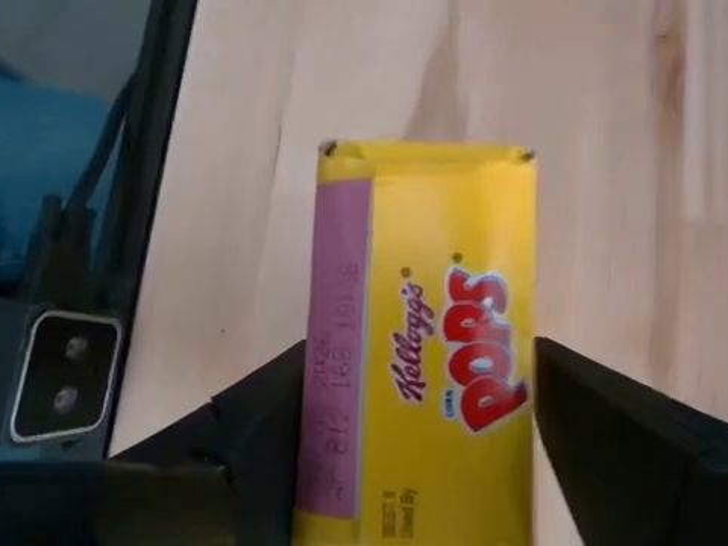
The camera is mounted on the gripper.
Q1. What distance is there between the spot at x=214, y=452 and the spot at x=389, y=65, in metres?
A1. 0.204 metres

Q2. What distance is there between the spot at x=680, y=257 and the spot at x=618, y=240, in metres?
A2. 0.026 metres

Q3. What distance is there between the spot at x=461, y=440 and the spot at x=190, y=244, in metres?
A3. 0.175 metres

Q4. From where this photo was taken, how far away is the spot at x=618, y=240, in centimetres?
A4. 20.3 centimetres

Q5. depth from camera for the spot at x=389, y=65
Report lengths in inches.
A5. 8.9 inches

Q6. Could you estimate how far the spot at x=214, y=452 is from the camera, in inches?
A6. 2.4 inches

